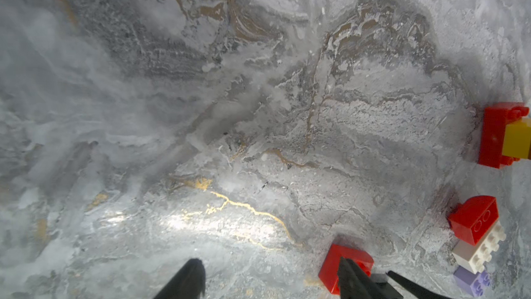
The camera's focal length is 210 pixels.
the white brick seen at [470, 255] approach depth from the jaw tips ... 11 cm
the lilac brick seen at [472, 282] lateral side vs the fingertips ... right
forward distance from the jaw tips along the approach axis to the lilac brick seen at [472, 282] ... 10 cm
lateral correction for the white brick seen at [470, 255] ... right
